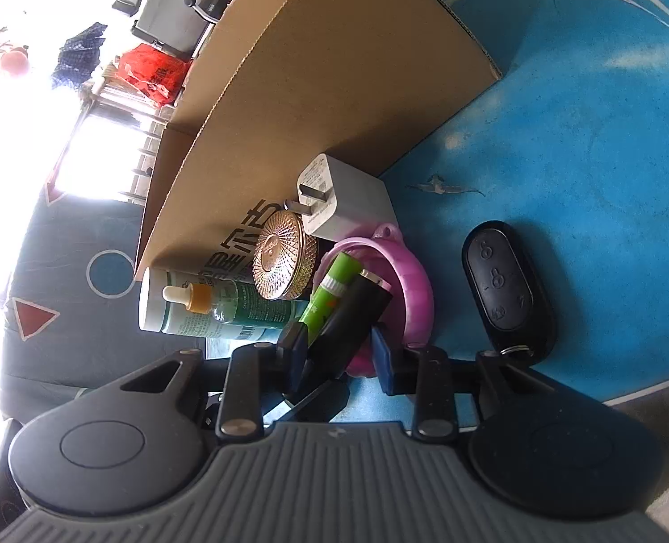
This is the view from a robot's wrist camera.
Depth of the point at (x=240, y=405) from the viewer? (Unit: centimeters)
Looks like 6.6 cm.
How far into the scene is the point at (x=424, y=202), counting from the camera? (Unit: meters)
0.181 m or so.
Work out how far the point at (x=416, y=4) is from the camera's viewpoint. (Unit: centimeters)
Approximately 10.6 cm.
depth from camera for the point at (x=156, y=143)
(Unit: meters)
The point at (x=156, y=143) sits about 1.644 m away.
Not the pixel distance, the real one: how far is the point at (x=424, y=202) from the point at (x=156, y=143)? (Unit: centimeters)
The distance is about 195.1 cm.
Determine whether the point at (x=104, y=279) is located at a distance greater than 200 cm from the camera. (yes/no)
No
